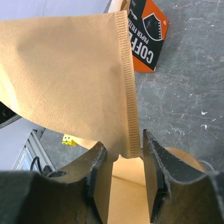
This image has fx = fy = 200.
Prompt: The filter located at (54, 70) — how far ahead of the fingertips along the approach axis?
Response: 2.7 cm

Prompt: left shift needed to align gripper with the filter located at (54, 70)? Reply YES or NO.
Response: YES

